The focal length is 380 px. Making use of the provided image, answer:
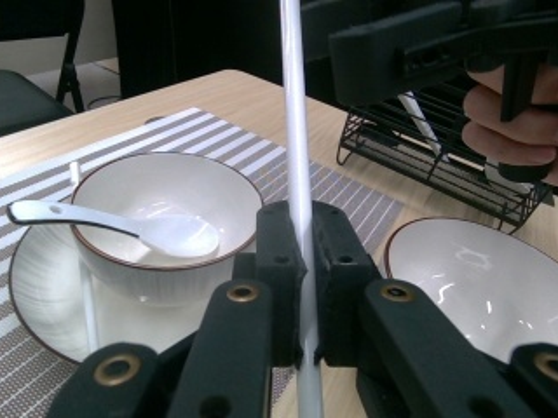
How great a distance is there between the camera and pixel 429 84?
0.130 meters

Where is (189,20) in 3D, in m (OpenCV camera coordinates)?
(-0.333, -0.700, 1.379)

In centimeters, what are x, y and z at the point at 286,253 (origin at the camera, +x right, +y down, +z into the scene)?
(0.2, 1.0, 8.2)

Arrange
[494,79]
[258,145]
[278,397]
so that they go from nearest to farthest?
1. [494,79]
2. [278,397]
3. [258,145]

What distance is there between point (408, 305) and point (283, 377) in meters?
0.189

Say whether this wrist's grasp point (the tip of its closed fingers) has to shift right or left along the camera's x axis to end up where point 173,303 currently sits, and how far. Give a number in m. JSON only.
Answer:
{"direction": "left", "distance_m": 0.064}

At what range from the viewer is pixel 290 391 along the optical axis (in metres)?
0.228

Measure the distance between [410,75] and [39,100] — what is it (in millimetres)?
1028

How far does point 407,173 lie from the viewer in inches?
16.79

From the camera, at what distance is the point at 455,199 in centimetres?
44.9

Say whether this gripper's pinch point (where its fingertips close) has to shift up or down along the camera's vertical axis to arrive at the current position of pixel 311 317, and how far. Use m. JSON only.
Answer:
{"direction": "down", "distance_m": 0.018}

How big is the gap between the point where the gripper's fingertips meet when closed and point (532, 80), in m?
0.112

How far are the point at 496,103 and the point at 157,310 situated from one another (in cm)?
22.6

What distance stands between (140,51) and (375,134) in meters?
1.195

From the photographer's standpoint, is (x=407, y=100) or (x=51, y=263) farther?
(x=407, y=100)

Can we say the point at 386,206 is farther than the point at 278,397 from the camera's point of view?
Yes

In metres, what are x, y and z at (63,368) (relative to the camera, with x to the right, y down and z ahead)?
(-0.124, 0.092, 0.210)

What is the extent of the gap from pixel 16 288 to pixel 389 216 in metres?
0.325

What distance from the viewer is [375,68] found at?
11.9 cm

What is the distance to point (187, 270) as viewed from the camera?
0.624 feet

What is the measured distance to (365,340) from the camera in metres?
0.078

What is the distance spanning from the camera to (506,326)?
0.783 ft

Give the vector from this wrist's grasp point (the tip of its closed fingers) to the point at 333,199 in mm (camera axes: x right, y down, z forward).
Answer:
(53, -17, 287)

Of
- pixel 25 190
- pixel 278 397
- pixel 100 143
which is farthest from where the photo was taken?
pixel 100 143

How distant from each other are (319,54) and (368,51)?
73 millimetres

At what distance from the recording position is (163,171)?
271 millimetres

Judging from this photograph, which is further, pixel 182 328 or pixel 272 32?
pixel 272 32
